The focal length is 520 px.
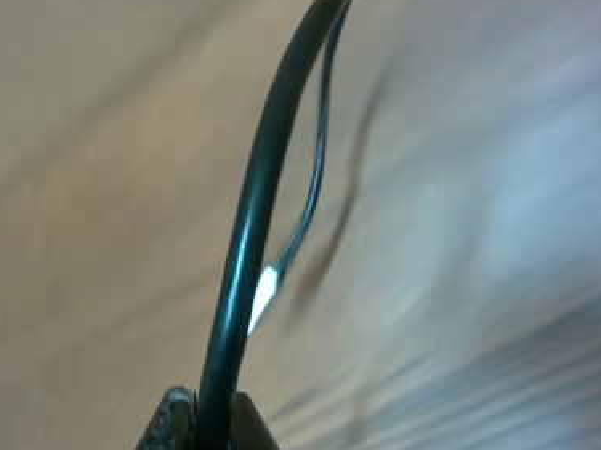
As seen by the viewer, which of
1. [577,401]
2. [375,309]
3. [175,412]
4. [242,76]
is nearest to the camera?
[175,412]

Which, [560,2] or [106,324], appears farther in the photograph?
[106,324]

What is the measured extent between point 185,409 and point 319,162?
247mm

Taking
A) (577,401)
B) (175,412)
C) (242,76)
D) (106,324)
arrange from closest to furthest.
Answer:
1. (175,412)
2. (577,401)
3. (242,76)
4. (106,324)

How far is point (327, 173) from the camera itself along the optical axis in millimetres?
313

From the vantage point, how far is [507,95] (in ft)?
0.915

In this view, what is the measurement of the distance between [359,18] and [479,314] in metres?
0.180

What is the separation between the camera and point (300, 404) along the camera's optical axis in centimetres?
30.7

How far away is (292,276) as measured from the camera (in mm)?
316

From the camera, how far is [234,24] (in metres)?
0.351

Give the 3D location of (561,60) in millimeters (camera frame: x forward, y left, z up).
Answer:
(271, -124, 79)

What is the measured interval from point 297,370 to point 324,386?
18mm

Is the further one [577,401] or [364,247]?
[364,247]

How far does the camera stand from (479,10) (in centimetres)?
28.8

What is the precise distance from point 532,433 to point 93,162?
0.336m

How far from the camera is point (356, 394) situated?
0.968 ft

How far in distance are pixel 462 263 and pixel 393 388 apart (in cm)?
7.5

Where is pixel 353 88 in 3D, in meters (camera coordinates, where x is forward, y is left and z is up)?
(0.312, -0.030, 0.079)

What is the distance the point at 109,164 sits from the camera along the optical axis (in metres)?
0.386

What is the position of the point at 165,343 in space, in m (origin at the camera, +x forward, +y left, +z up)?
(0.350, 0.093, -0.082)

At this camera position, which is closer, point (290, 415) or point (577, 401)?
point (577, 401)

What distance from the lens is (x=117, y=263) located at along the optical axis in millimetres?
374

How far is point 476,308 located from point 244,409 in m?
0.215
